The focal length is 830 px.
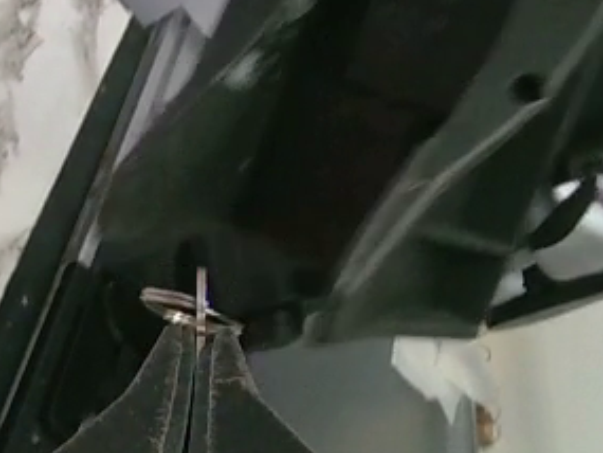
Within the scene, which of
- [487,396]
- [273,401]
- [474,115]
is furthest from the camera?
[487,396]

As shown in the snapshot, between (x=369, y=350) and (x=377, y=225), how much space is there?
2.144ft

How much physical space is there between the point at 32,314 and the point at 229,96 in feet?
0.938

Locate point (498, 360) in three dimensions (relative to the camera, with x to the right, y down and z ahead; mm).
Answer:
(671, 462, 2897)

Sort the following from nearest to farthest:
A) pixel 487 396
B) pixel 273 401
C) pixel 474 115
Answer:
pixel 474 115 → pixel 273 401 → pixel 487 396

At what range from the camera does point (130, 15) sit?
2.097ft

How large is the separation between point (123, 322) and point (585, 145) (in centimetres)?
28.6

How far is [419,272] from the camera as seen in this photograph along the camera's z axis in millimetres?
180

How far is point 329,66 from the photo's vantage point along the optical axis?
0.766 ft

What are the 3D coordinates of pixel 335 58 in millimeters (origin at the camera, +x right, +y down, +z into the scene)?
(9, -47, 233)

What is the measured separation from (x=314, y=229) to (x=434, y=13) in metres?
0.066

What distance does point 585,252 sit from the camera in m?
0.526

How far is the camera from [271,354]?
0.643 m

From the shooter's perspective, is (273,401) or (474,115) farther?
(273,401)

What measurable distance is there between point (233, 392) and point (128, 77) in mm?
538

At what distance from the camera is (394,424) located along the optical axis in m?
0.796

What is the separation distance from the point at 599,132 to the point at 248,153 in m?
0.128

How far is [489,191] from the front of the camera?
197mm

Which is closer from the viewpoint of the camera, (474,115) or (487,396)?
(474,115)

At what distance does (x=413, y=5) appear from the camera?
0.227m

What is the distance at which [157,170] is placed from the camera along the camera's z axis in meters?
0.183

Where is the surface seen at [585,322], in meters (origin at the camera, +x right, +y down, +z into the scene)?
(0.938, 0.321, 2.825)
